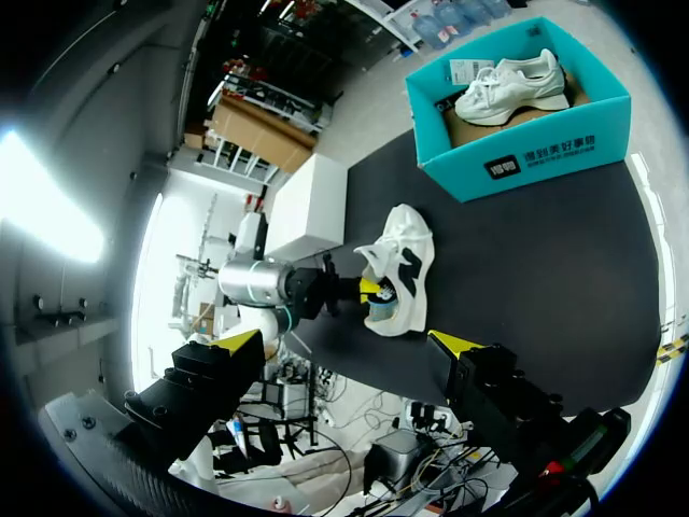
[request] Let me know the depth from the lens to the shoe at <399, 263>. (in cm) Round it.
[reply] 42 cm.
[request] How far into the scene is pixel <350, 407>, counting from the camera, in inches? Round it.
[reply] 60 in.
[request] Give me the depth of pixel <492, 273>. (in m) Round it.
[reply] 0.35 m.
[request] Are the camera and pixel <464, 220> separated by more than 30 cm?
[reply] Yes.
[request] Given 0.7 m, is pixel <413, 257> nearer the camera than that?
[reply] Yes.
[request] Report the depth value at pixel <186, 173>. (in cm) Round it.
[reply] 387 cm.
